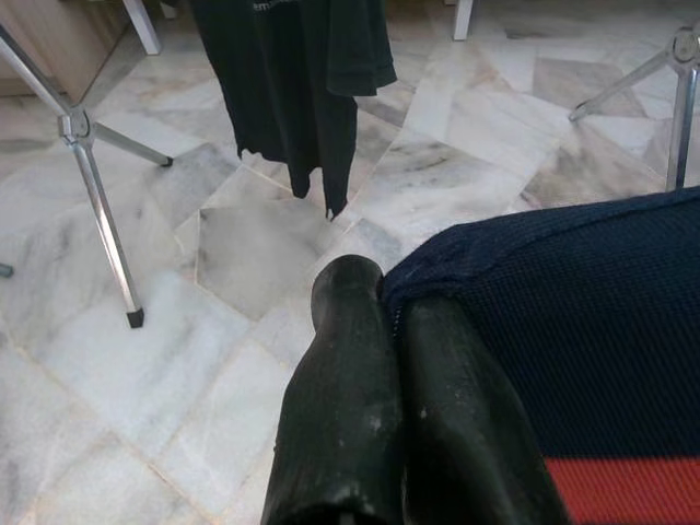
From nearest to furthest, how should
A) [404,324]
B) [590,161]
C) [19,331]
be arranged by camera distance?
[404,324], [19,331], [590,161]

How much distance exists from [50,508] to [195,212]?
0.572 m

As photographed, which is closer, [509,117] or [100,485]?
[100,485]

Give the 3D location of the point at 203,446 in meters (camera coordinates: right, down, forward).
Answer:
(-0.231, 0.285, 0.690)

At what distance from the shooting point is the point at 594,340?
8.3cm

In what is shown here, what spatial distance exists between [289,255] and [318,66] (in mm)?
440

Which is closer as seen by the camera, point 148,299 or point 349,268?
point 349,268

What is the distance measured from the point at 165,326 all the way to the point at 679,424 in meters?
0.826

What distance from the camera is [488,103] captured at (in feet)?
3.716

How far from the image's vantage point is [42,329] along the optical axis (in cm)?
81.4

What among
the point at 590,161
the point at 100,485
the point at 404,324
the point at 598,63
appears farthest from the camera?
the point at 598,63

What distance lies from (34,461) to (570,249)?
2.853 feet

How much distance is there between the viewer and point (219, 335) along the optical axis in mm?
788

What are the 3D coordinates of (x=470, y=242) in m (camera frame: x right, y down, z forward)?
(0.023, -0.005, 0.084)

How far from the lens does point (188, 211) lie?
0.954 metres

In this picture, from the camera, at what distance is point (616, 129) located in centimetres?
105.7

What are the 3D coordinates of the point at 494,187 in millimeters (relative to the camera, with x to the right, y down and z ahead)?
(316, -172, 963)

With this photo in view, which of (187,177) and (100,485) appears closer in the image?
(100,485)

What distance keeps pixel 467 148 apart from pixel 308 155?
48.1 centimetres

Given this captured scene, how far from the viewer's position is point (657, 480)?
94 mm

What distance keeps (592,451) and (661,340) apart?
30 millimetres

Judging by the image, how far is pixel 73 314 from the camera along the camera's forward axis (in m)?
0.828

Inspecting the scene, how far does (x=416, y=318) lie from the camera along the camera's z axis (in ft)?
0.230
